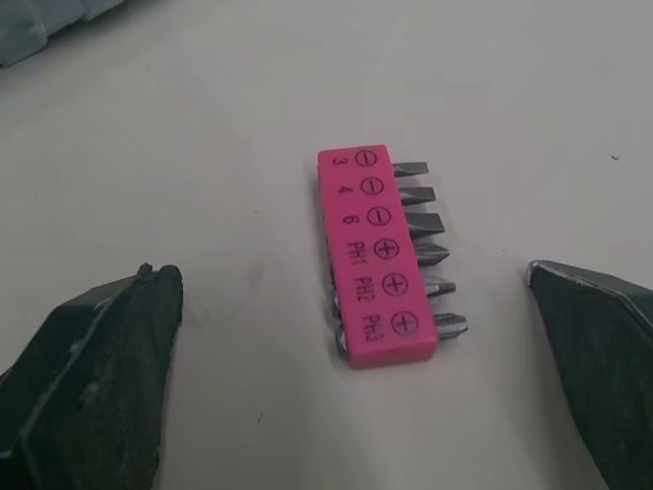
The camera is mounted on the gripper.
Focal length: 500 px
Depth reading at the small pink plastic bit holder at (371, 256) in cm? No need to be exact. Close to 9cm.
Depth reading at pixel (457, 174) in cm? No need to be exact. Close to 11cm.
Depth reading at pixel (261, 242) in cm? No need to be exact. Close to 11cm.
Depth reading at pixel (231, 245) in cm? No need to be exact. Close to 11cm.
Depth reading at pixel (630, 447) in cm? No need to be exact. Close to 7cm.
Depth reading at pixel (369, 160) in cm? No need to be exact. Close to 11cm.
